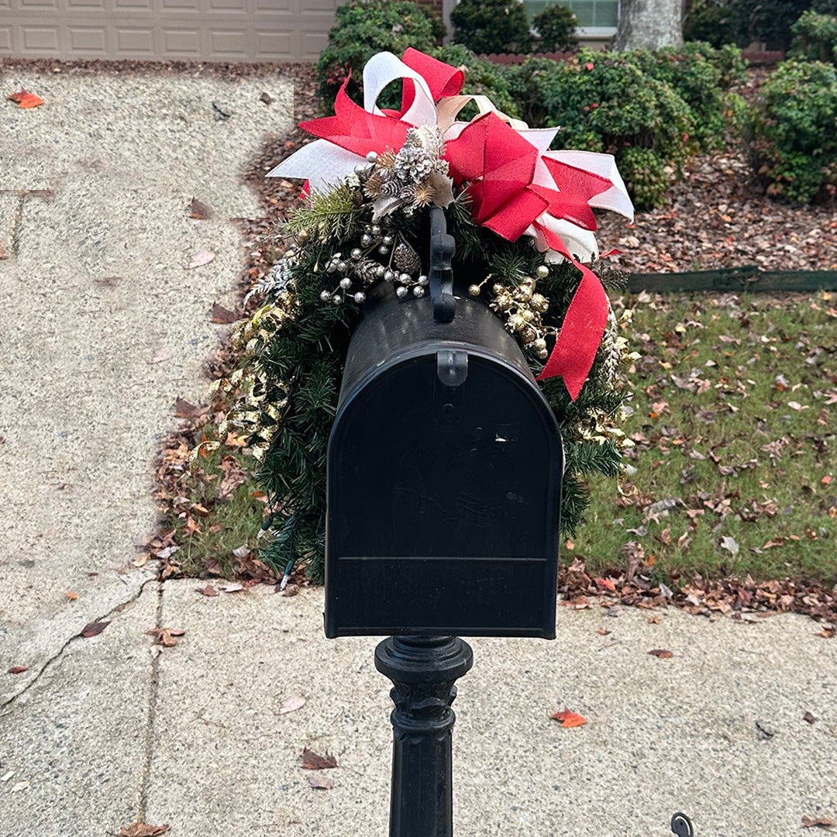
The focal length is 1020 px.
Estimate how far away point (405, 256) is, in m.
1.955
